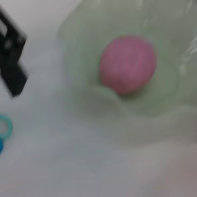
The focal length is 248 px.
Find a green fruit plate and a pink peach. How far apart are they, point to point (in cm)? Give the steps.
Green fruit plate: at (163, 103), depth ~ 29.9 cm
Pink peach: at (128, 64), depth ~ 26.1 cm
Difference in the image plane ~ 6.5 cm
Depth difference = 29.9 - 26.1 = 3.8 cm
Distance = sqrt(difference in the image plane**2 + depth difference**2) = sqrt(6.5**2 + 3.8**2) = 7.5 cm
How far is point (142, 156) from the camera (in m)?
0.258
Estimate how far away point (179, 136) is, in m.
0.273
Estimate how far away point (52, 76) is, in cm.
31.8
